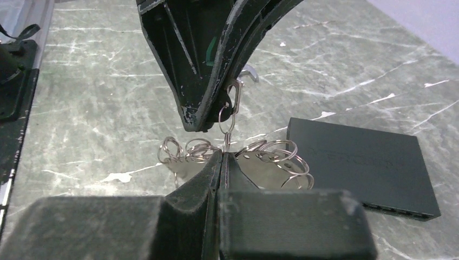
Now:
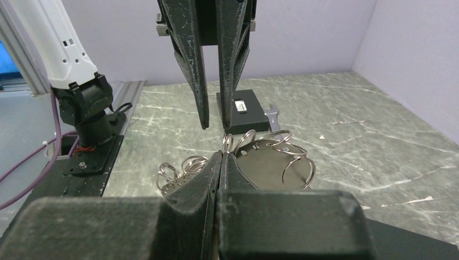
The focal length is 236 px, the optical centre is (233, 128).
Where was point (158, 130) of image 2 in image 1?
[85, 58]
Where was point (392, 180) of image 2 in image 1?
[357, 82]
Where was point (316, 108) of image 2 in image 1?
hidden
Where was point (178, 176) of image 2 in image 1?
[118, 109]
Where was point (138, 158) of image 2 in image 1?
[64, 94]
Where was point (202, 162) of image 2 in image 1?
[146, 88]
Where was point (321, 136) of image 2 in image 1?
[282, 43]
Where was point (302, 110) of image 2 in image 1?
hidden
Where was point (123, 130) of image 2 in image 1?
[37, 62]
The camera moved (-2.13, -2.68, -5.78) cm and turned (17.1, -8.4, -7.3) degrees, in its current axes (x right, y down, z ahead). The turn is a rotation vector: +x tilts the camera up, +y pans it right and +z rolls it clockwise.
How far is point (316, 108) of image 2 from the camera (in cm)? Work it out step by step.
Same point in image 1: hidden, so can't triangulate
Depth ≈ 60.8 cm
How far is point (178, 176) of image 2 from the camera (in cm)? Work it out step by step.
Same point in image 1: (118, 109)
Lens distortion: small
With the camera's turn undone = (118, 109) rotated by (-17.1, 8.4, 7.3) degrees = (156, 167)
Parallax in x = 156 - 178 = -22 px
Pixels from centre = 156 - 233 = -77 px
Depth = (focal length × move right - pixels from centre × move ahead) / parallax = (236 × (-2.13) - (-77) × (-5.78)) / (-22) = (-502.68 - 445.06) / (-22) = -947.74 / (-22) = 43.1 cm
